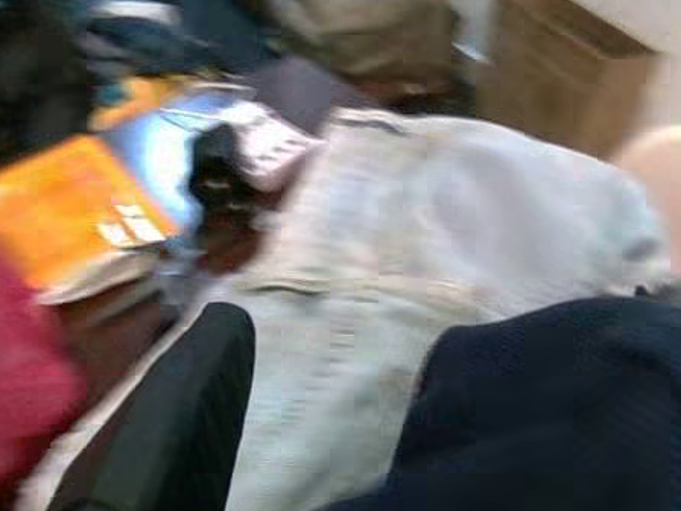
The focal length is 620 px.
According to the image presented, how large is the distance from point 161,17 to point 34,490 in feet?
2.616

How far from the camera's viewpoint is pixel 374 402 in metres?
0.247

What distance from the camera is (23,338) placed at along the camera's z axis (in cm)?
26.1

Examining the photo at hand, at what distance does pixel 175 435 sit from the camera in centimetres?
7.5

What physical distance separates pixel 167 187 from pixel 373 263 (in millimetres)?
183

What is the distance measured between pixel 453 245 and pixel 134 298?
7.01 inches

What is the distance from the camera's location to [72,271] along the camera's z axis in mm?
353

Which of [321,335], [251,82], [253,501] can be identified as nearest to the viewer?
[253,501]

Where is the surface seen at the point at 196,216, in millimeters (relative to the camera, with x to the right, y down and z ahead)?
(-89, -24, 396)

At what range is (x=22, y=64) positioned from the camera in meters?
0.862

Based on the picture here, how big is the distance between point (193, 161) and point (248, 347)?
0.295 metres

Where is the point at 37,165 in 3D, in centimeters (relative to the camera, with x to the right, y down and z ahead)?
(-19.7, -5.9, 41.8)

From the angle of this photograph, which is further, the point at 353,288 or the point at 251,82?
the point at 251,82

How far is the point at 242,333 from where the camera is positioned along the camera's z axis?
0.103 metres

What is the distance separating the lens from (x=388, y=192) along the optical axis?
32.6 centimetres

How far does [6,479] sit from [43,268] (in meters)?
0.127

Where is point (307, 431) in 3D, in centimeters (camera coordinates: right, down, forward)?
(-1.2, 6.7, 23.5)

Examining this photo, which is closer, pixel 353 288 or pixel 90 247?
pixel 353 288

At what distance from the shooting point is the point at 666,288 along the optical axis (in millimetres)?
361

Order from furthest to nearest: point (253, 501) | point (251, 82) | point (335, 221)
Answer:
point (251, 82)
point (335, 221)
point (253, 501)

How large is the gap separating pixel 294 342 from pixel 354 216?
8.0cm

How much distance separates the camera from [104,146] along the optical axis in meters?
0.441

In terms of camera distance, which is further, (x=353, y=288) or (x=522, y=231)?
(x=522, y=231)
